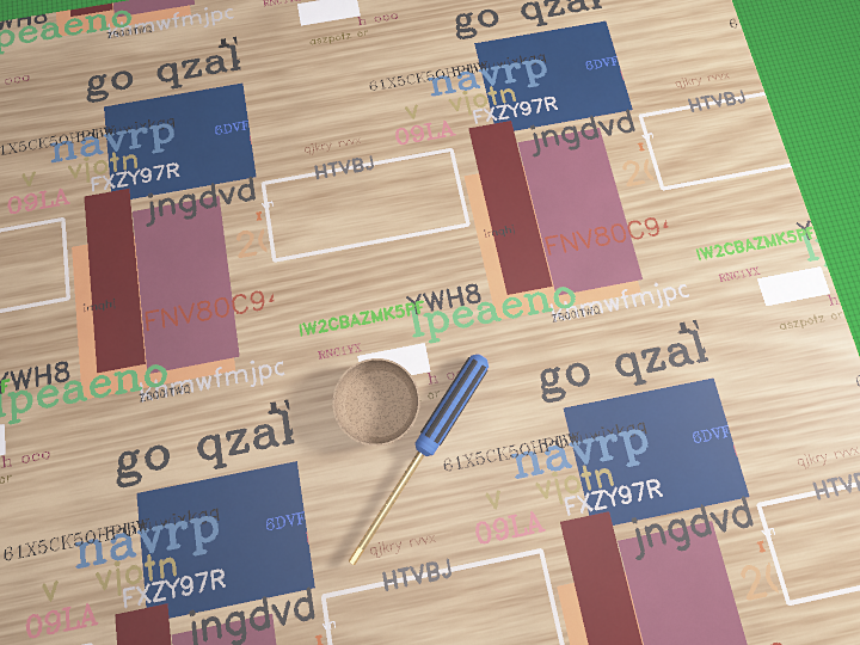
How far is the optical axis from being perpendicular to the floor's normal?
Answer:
About 78°
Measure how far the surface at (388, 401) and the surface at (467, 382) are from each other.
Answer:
About 2.0 inches
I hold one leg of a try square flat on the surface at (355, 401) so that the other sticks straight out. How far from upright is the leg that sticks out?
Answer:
About 0°
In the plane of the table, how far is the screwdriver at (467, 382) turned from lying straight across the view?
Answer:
About 57°
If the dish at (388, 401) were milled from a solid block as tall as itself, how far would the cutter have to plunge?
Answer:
About 0.7 inches
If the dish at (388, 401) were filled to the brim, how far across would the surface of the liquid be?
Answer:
About 2.0 inches
